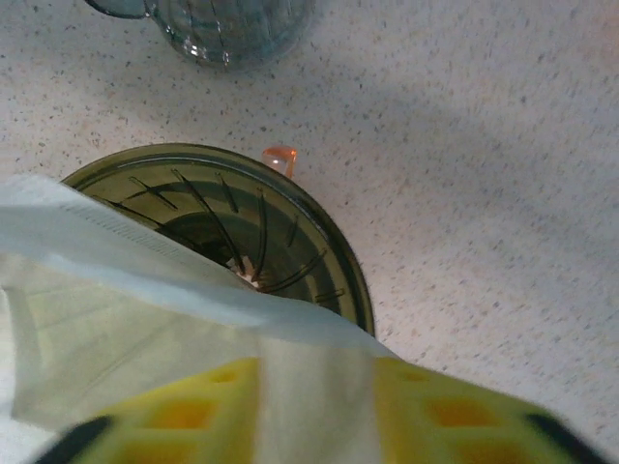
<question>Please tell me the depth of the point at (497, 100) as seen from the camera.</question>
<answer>approximately 26.1 centimetres</answer>
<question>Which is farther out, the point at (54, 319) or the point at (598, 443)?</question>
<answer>the point at (598, 443)</answer>
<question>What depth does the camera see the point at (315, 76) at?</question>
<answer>approximately 26.1 centimetres</answer>
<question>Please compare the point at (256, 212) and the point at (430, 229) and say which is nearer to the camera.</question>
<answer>the point at (256, 212)</answer>
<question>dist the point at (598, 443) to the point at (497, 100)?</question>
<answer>approximately 25.4 centimetres</answer>
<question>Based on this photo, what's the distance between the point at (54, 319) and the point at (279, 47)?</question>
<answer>approximately 20.4 centimetres</answer>
